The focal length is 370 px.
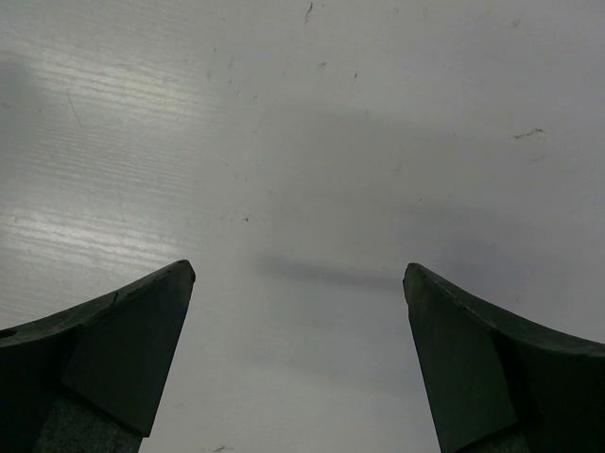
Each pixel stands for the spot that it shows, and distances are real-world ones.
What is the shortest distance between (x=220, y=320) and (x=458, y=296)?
163 millimetres

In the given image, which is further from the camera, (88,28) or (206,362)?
(206,362)

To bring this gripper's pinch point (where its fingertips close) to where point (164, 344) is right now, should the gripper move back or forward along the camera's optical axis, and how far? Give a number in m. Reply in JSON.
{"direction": "back", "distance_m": 0.026}

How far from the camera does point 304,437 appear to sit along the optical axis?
24.6 cm

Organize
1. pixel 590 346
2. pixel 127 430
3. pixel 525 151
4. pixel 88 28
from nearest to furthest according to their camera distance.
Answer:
pixel 590 346, pixel 127 430, pixel 88 28, pixel 525 151

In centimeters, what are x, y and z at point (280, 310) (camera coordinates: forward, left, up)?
(23.1, 1.8, -5.4)

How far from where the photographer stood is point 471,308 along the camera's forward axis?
9.5cm

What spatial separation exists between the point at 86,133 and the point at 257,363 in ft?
0.56

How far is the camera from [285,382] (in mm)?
239

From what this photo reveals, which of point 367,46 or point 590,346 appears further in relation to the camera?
point 367,46

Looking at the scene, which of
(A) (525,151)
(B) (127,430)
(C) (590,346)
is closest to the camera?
(C) (590,346)

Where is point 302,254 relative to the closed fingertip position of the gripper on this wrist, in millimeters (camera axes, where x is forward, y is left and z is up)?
(76, -1, 0)

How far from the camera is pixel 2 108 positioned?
200 mm

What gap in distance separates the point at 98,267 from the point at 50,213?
0.132 feet

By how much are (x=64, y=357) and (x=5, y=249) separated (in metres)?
0.19

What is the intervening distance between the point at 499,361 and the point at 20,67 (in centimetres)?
25.5

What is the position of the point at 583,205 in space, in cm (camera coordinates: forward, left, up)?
(23.4, -17.5, 1.2)

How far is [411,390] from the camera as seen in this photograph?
0.809ft

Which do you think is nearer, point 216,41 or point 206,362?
point 216,41

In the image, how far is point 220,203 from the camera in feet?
0.71

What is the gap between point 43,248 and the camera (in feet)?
0.70

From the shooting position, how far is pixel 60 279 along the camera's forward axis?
0.22m

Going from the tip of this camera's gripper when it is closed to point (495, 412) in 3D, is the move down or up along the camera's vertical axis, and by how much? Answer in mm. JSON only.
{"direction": "down", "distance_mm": 20}

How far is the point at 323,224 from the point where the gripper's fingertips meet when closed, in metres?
0.08

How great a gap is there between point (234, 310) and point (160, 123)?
0.12 metres

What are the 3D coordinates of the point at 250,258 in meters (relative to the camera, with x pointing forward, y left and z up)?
(0.224, 0.035, -0.020)

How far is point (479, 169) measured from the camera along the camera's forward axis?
225mm
